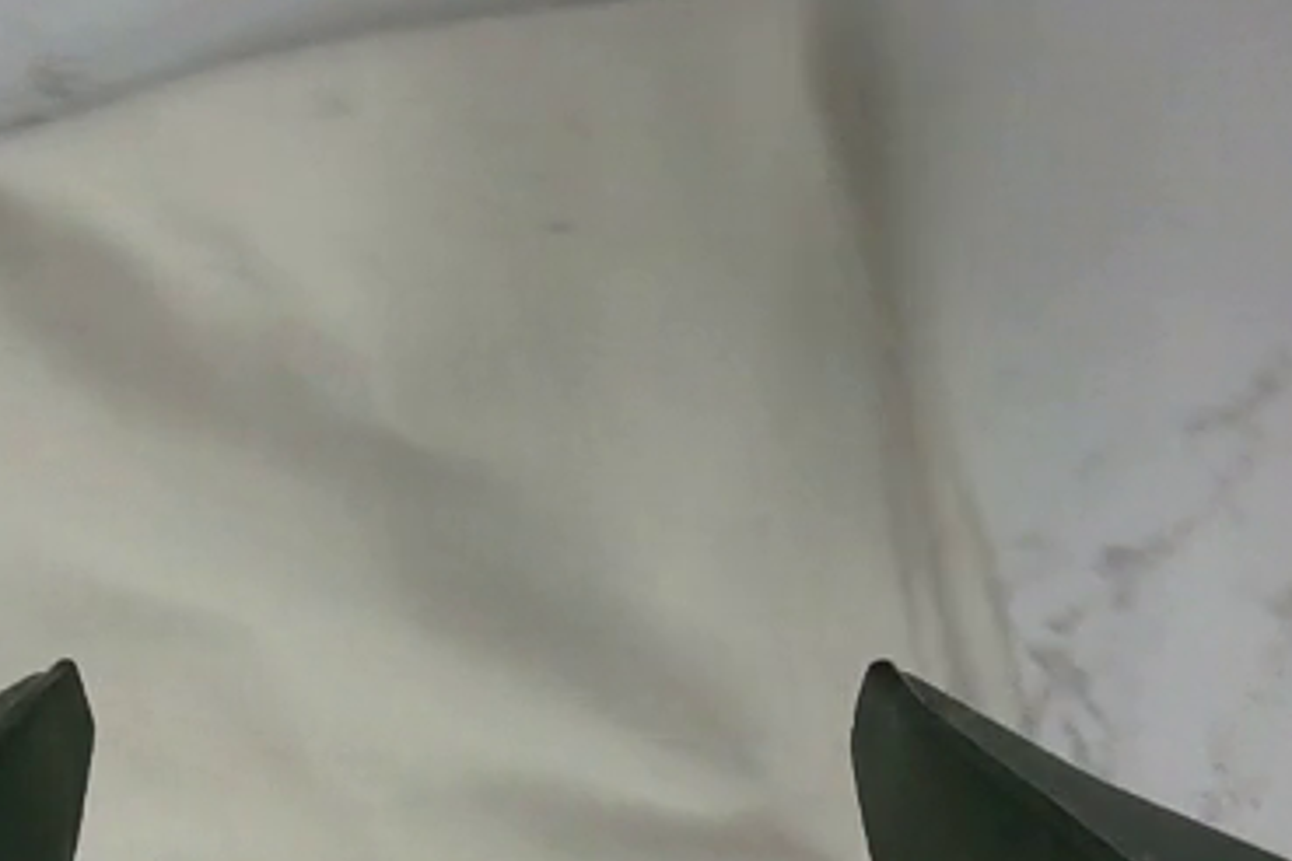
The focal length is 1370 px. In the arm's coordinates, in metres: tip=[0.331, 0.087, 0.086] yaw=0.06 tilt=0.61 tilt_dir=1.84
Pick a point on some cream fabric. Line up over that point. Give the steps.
Cream fabric: at (400, 400)
Spot straight below the gripper: (536, 523)
Error right in the image ≈ -0.022 m
Error up in the image ≈ 0.019 m
Image right, in the arm's axes = (cos(yaw), sin(yaw)) = (cos(0.06), sin(0.06)) = (0.998, 0.060)
Image up, in the arm's axes = (-sin(yaw), cos(yaw)) = (-0.060, 0.998)
Move = error right * image right + error up * image up = -0.022 * (0.998, 0.060) + 0.019 * (-0.060, 0.998) = (-0.023, 0.018) m
Goal = tip + move = (0.331, 0.087) + (-0.023, 0.018) = (0.308, 0.105) m
Distance to move = sqrt((-0.023)^2 + 0.018^2) = 0.029 m
Lined up to begin with (within 0.02 m)? 0.029 >= 0.02, so no
